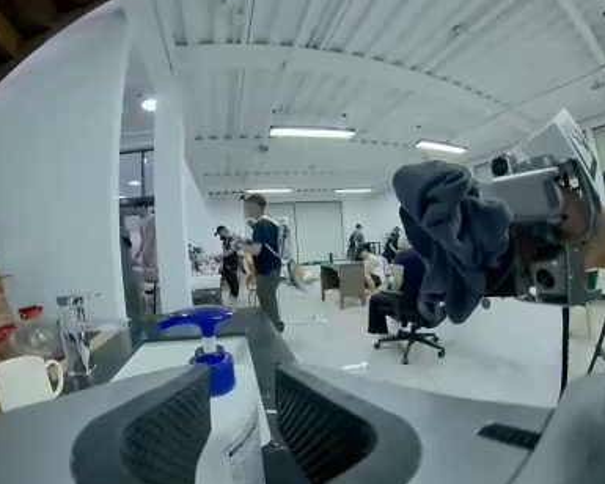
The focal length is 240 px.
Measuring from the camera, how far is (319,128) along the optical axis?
2946mm

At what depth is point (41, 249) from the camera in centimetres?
74.9

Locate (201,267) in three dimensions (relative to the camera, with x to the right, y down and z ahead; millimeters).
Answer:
(-1644, 431, 3652)

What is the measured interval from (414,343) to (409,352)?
242mm

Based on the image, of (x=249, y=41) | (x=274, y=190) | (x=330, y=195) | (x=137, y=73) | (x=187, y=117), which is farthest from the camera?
(x=330, y=195)

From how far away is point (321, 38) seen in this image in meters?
1.82

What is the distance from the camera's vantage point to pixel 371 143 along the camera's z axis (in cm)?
433.9

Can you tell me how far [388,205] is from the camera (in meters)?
5.53

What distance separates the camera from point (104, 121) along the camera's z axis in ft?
2.97

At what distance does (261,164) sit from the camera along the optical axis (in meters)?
4.28

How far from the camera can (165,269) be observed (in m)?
1.72

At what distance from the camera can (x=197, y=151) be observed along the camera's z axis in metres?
3.57

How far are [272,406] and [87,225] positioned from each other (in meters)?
1.20

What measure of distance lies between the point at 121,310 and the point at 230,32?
2241mm

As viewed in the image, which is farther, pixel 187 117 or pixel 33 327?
pixel 187 117

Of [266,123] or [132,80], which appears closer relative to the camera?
[132,80]

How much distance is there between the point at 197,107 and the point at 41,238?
2427mm

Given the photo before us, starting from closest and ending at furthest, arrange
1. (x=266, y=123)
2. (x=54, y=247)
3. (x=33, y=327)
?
(x=33, y=327)
(x=54, y=247)
(x=266, y=123)

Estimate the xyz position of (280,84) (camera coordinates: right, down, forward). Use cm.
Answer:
(-17.5, -177.5, 240.9)

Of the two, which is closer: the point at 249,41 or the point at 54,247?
the point at 54,247

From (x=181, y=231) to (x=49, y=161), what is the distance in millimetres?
1118

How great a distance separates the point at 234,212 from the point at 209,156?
1.24 m

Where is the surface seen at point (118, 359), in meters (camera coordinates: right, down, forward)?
(-0.422, 0.284, 0.416)
